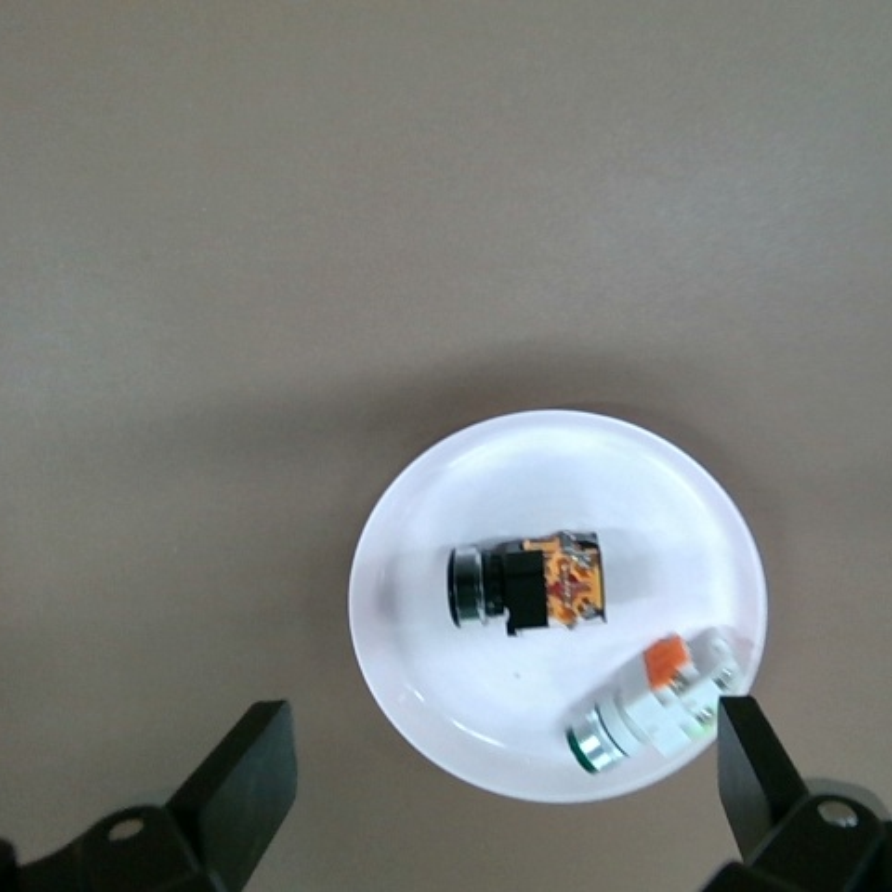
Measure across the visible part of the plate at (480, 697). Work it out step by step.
Real size ≈ 18.4 cm
Opposite edges: (441, 766), (669, 444)
Apparent size = √((669 - 441)² + (766 - 444)²) = 395 px
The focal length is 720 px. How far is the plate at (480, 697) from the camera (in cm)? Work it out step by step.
Distance = focal length × real size / apparent size = 720 × 18.4 / 395 = 33.5 cm
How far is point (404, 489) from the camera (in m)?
0.315
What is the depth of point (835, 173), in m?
0.297
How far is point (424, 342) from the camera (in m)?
0.316
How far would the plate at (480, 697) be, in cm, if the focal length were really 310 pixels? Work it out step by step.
Distance = focal length × real size / apparent size = 310 × 18.4 / 395 = 14.4 cm
